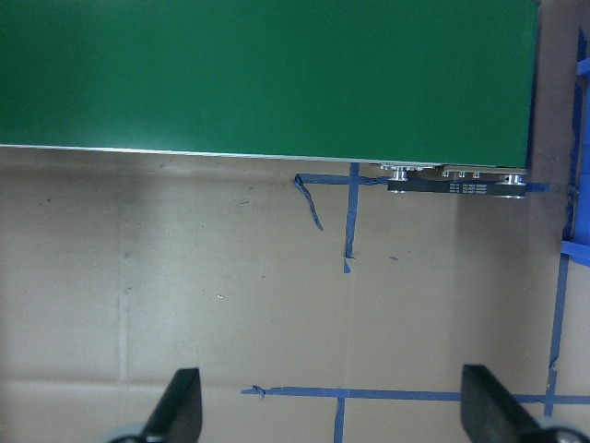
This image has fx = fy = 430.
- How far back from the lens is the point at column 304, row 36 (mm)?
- 384 millimeters.
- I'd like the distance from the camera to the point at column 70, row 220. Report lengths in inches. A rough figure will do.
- 18 inches.
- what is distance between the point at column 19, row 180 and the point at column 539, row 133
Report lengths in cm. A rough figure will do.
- 56 centimeters.
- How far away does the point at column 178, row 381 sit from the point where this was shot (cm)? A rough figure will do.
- 13 centimeters.
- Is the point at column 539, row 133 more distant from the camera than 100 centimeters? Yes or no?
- No.
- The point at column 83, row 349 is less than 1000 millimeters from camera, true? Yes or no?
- Yes.
